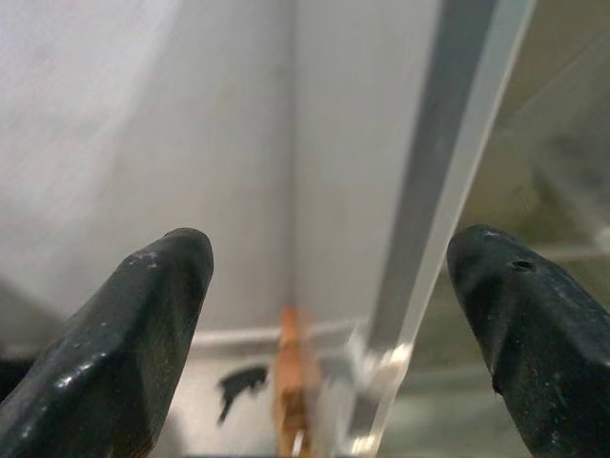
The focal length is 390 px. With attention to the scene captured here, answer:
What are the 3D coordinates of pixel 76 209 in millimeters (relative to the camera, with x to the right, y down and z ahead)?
(-383, -35, 632)

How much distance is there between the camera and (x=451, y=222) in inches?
6.40

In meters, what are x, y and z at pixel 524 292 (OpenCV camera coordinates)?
(0.039, 0.011, 0.070)

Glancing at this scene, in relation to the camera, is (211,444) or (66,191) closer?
(66,191)

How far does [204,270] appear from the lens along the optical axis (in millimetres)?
96

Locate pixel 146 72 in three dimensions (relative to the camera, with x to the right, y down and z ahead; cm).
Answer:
(-21.8, -21.2, 51.3)

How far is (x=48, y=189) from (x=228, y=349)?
1.629ft

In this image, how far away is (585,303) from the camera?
0.064 meters

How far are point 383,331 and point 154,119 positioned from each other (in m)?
0.489

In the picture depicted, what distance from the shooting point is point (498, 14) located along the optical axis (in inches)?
4.29

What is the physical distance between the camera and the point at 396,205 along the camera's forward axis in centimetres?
15.5

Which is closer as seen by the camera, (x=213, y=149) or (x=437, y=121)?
(x=437, y=121)

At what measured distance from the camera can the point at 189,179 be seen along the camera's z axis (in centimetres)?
62.3

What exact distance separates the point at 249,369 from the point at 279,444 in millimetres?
174

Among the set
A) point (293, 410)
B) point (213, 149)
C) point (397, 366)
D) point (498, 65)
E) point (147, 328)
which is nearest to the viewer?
point (147, 328)

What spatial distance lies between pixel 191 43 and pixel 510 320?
0.533 metres

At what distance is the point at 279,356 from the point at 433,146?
2.223ft

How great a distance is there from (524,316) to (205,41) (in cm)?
53.2

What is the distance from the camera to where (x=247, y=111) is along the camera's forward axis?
22.16 inches

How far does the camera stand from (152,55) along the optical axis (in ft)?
1.645

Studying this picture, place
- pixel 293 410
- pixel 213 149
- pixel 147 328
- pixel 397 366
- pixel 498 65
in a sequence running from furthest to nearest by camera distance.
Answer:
1. pixel 293 410
2. pixel 213 149
3. pixel 397 366
4. pixel 498 65
5. pixel 147 328

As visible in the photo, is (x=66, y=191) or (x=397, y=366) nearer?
(x=397, y=366)

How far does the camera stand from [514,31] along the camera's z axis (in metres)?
0.114
